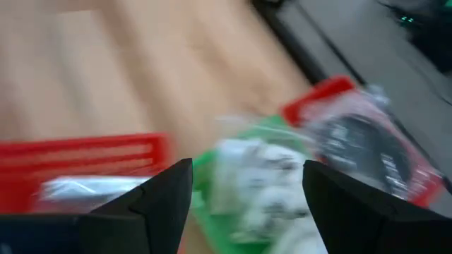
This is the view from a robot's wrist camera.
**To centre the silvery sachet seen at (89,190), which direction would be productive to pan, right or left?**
left

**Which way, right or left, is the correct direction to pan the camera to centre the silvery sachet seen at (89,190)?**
left

